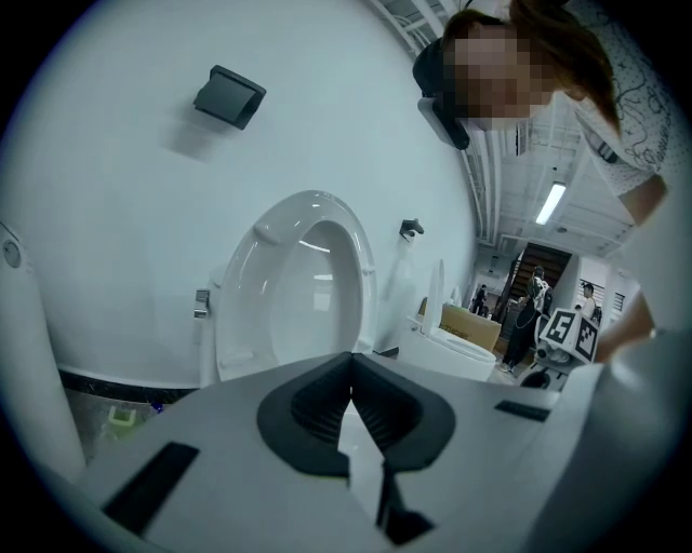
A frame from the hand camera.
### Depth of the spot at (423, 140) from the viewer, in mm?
989 mm.

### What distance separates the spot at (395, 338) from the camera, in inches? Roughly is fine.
56 in.

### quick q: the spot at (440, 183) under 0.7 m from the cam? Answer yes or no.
No.

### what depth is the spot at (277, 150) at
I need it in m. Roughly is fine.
0.44 m.

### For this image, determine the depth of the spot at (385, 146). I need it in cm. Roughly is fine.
75 cm.

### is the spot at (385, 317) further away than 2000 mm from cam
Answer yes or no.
No.

